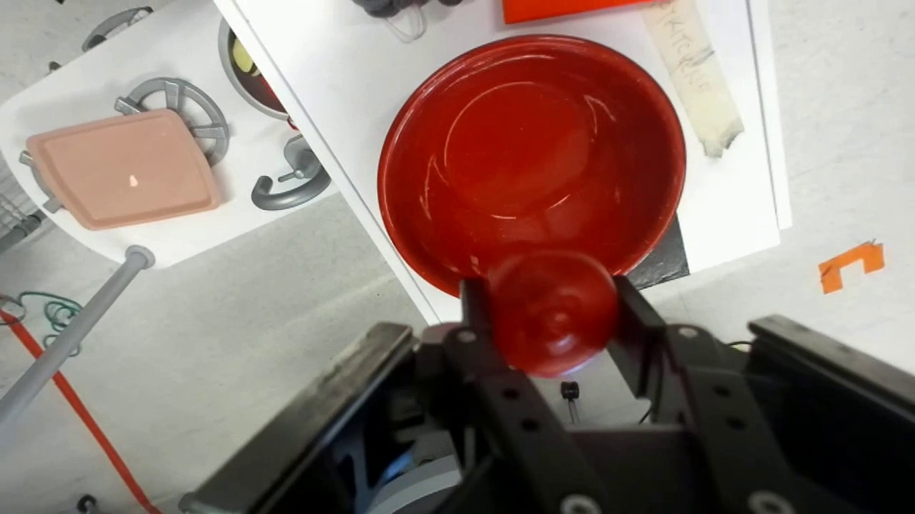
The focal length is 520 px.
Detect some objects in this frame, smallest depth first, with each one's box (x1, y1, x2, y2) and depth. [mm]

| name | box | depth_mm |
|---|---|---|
| masking tape strip | [643, 0, 744, 158] | 277 |
| red bowl | [378, 35, 686, 296] | 311 |
| orange tape piece | [819, 241, 885, 294] | 1346 |
| orange tape piece | [0, 311, 162, 514] | 1670 |

